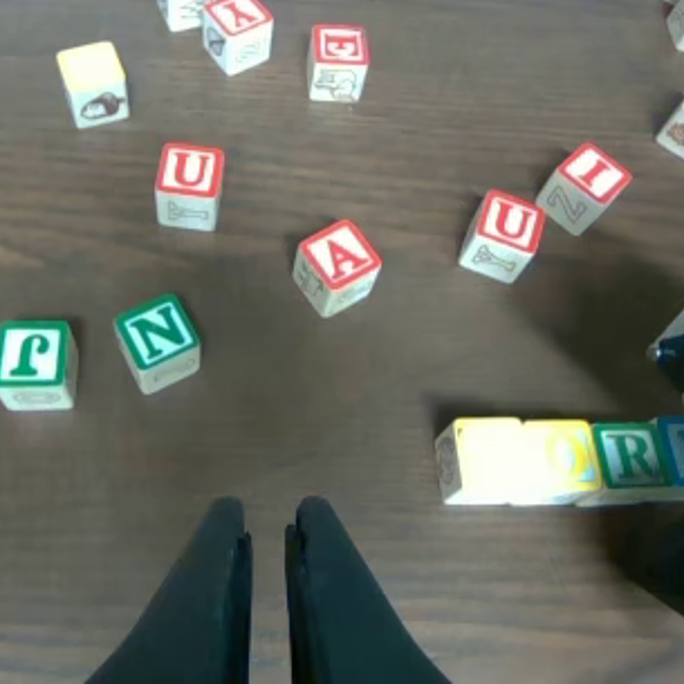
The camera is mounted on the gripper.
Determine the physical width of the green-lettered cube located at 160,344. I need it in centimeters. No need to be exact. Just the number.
3
